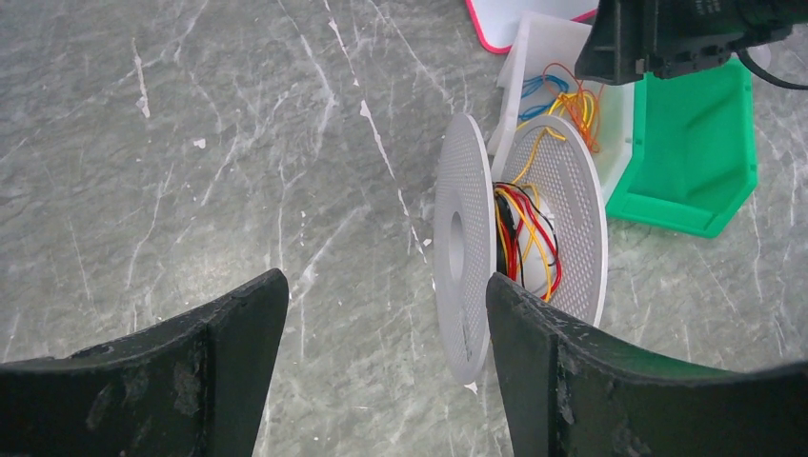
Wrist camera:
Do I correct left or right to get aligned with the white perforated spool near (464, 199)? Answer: right
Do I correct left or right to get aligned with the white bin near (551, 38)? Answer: right
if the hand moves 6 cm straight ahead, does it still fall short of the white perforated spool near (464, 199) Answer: yes
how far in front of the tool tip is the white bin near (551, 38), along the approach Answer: approx. 34.9 cm
